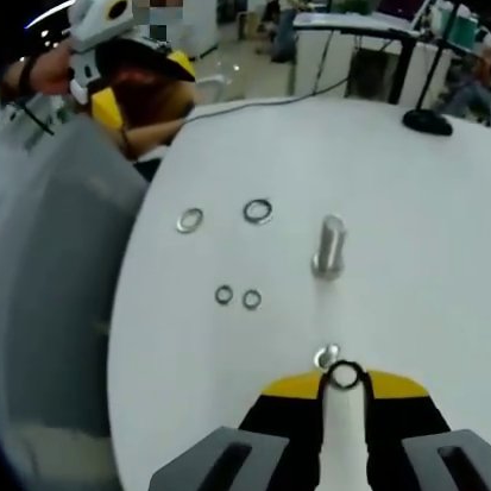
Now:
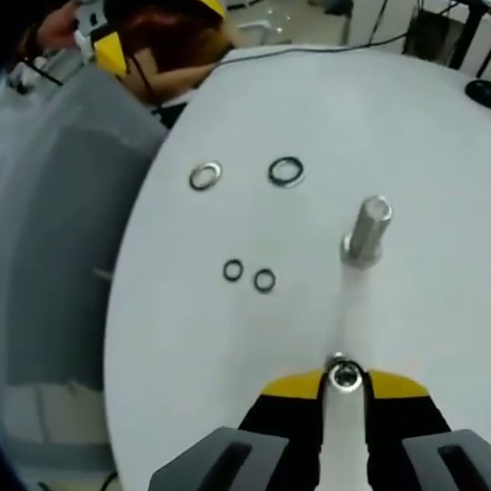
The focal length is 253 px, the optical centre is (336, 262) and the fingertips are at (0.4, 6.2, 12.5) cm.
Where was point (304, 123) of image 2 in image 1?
[268, 169]
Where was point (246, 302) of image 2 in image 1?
[236, 319]
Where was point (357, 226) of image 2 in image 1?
[322, 245]
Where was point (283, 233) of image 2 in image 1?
[262, 260]
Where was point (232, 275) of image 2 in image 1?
[223, 299]
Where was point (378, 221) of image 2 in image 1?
[337, 235]
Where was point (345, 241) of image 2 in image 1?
[314, 260]
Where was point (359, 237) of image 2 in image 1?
[324, 253]
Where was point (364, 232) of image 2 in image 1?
[327, 248]
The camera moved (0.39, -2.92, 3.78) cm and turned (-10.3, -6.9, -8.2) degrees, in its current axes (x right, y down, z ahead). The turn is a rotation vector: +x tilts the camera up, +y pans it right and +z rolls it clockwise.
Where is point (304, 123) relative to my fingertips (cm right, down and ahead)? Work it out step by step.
Same point in image 1: (268, 169)
Lens distortion: too large to triangulate
Estimated depth ≈ 24.9 cm
Right of the camera ≈ -3.5 cm
Down from the camera ≈ -15.5 cm
Offset = (right, down, depth) − fingertips = (-3.5, -15.5, 24.9) − (0.4, 6.2, 12.5) = (-3.9, -21.7, 12.4) cm
Would the fingertips close on that exact spot? no
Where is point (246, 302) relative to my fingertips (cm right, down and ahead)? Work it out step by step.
Same point in image 1: (236, 319)
Lens distortion: small
With the camera's turn undone = (236, 319) rotated by (10.3, 6.9, 8.2) degrees = (268, 260)
Parallax in y = 260 − 302 = -42 px
Pixels from centre = 260 − 262 = -2 px
Depth = (focal length × move down − pixels from centre × move ahead) / parallax = (253 × (-2.92) − (-2) × 3.78) / (-42) = (-738.76 − (-7.56)) / (-42) = -731.2 / (-42) = 17.4 cm
Right of the camera ≈ -6.5 cm
Down from the camera ≈ 2.9 cm
Offset = (right, down, depth) − fingertips = (-6.5, 2.9, 17.4) − (0.4, 6.2, 12.5) = (-6.9, -3.3, 4.9) cm
Would the fingertips close on that exact spot? no
